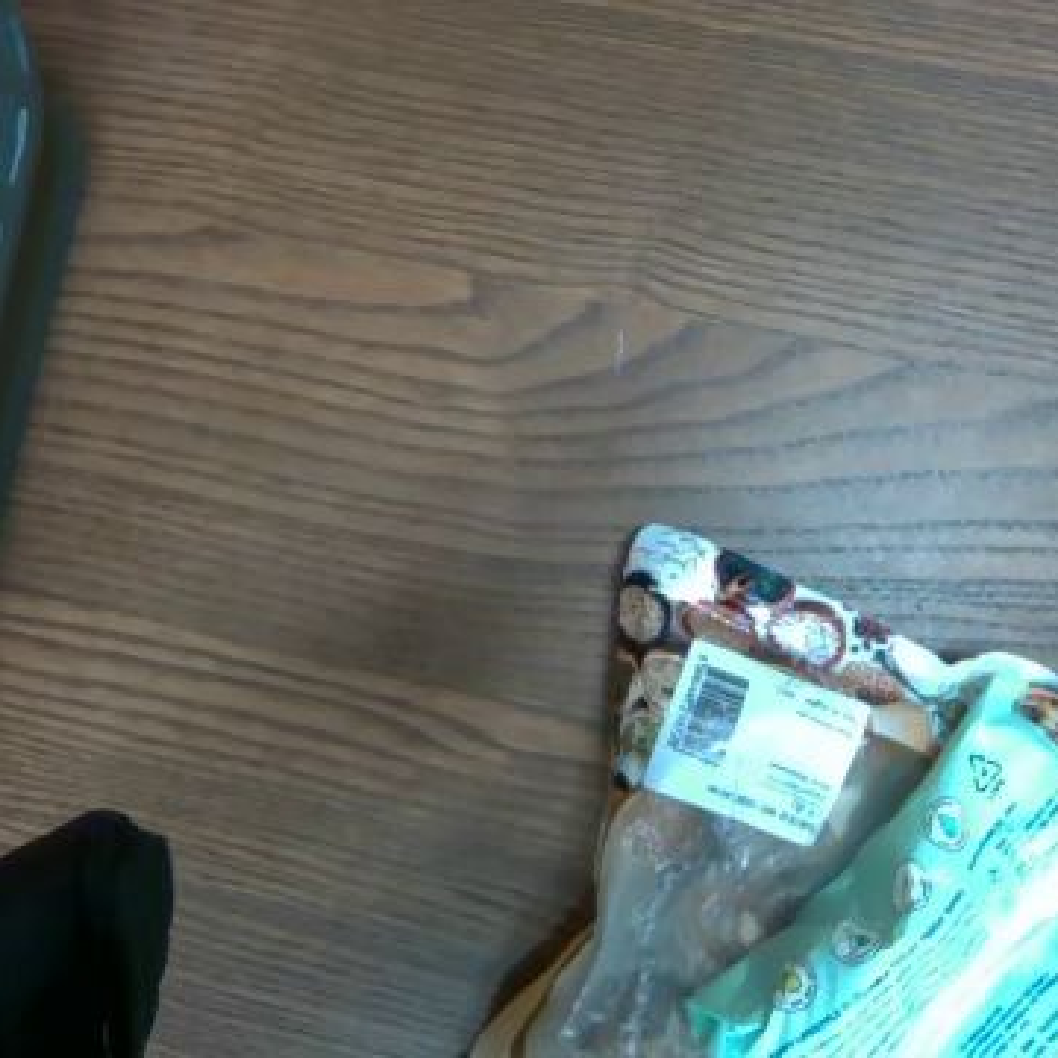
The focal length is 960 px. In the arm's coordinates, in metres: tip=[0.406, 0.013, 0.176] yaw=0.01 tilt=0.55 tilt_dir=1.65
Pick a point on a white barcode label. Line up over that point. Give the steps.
White barcode label: pixel (762, 733)
Spot straight below the gripper: (632, 718)
Offset right in the image ≈ 0.033 m
Offset up in the image ≈ -0.003 m
Image right, in the arm's axes = (cos(yaw), sin(yaw)) = (cos(0.01), sin(0.01)) = (1.000, 0.010)
Image up, in the arm's axes = (-sin(yaw), cos(yaw)) = (-0.010, 1.000)
Move = offset right · image right + offset up · image up = 0.033 · (1.000, 0.010) + (-0.003) · (-0.010, 1.000) = (0.033, -0.003) m
Goal = tip + move = (0.406, 0.013) + (0.033, -0.003) = (0.439, 0.010) m
Length of the move = √(0.033² + (-0.003)²) = 0.033 m
Lined up before moving (within 0.02 m)? 0.033 ≥ 0.02, so no
